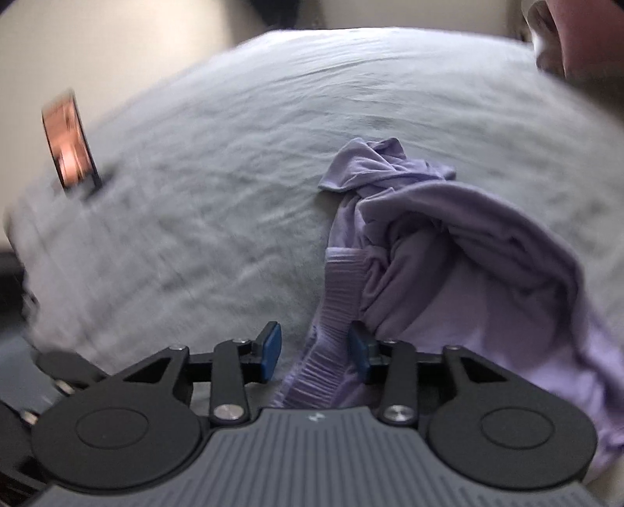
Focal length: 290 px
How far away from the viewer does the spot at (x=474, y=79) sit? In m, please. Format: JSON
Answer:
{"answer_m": 0.403}
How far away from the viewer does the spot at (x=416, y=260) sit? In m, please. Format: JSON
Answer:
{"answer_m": 0.136}
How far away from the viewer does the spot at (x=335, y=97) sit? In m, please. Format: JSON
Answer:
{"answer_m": 0.399}
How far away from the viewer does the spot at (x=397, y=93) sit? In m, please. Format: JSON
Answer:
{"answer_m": 0.379}
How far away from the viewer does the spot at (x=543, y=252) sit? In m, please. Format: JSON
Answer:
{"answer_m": 0.106}
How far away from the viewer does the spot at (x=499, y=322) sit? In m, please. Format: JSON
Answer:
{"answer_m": 0.123}
